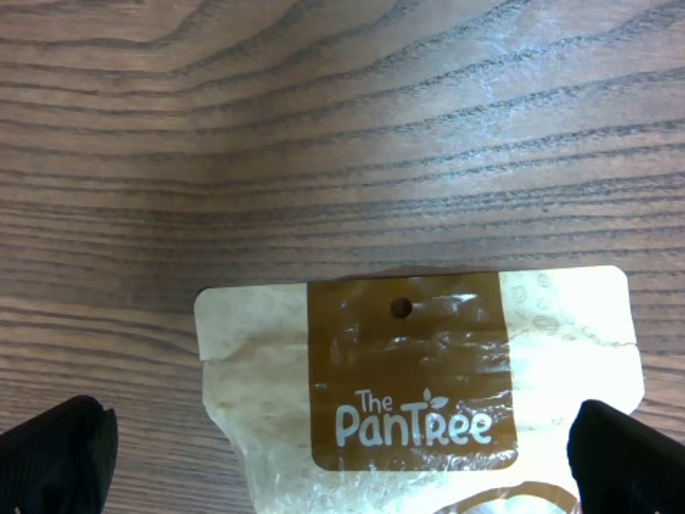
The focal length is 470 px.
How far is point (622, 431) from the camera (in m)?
0.08
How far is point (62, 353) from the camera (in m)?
0.19
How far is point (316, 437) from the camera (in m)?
0.17
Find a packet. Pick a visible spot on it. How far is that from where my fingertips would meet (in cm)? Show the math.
Where the fingertips would meet: pixel (323, 424), depth ≈ 9.5 cm
Packet: pixel (399, 386), depth ≈ 16.1 cm
Forward = object depth - fingertip depth = 16.1 - 9.5 = 6.6 cm
Right of the fingertips ≈ 2.6 cm
Down from the fingertips ≈ 1.0 cm
Total distance = √(forward² + right² + down²) = √(6.6² + 2.6² + 1.0²) = 7.2 cm
